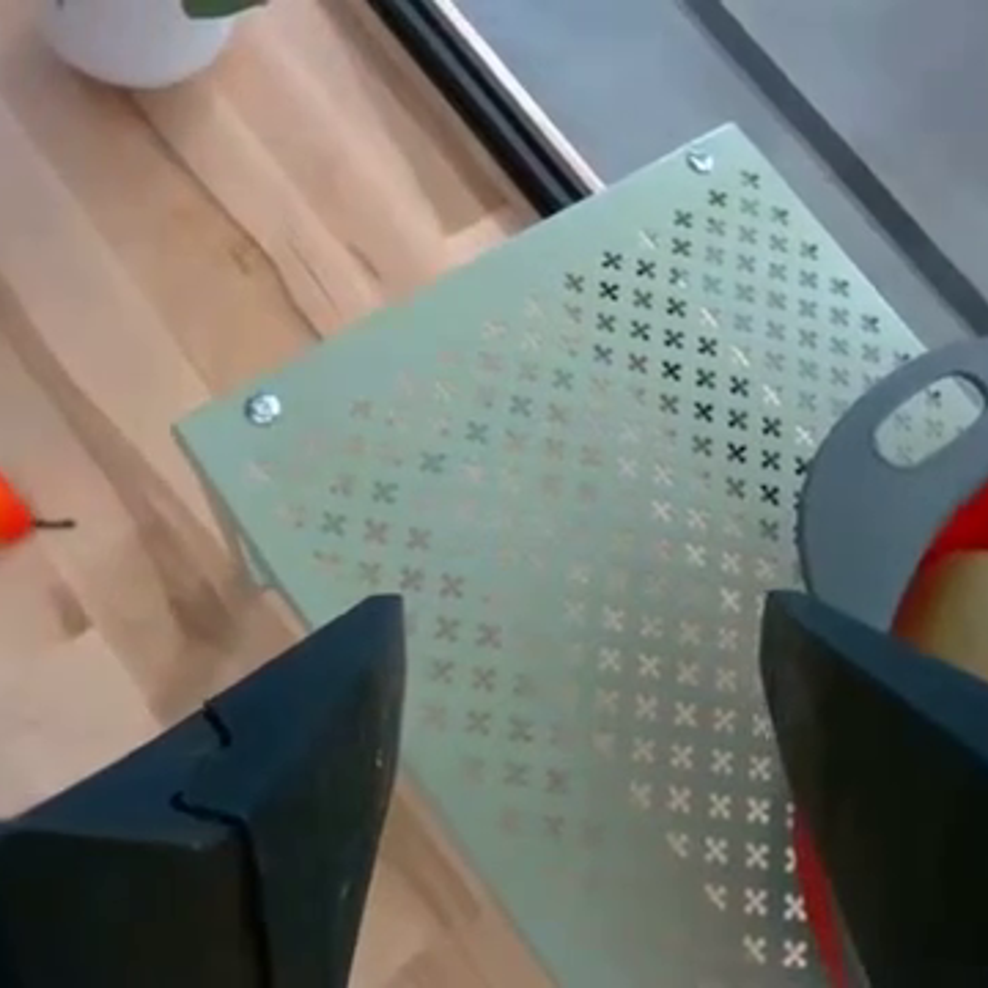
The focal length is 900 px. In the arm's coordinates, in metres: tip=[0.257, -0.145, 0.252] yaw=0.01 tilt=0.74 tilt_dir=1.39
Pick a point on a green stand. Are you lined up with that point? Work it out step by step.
Green stand: pixel (580, 440)
Going straight down, the gripper lands at: (476, 741)
Offset right in the image ~ 0.029 m
Offset up in the image ~ 0.085 m
Image right, in the arm's axes = (cos(yaw), sin(yaw)) = (cos(0.01), sin(0.01)) = (1.000, 0.010)
Image up, in the arm's axes = (-sin(yaw), cos(yaw)) = (-0.010, 1.000)
Move = offset right * image right + offset up * image up = 0.029 * (1.000, 0.010) + 0.085 * (-0.010, 1.000) = (0.028, 0.085) m
Target = tip + move = (0.257, -0.145) + (0.028, 0.085) = (0.285, -0.060) m
Length of the move = sqrt(0.028**2 + 0.085**2) = 0.089 m
Lined up (within 0.02 m)? 0.089 >= 0.02, so no
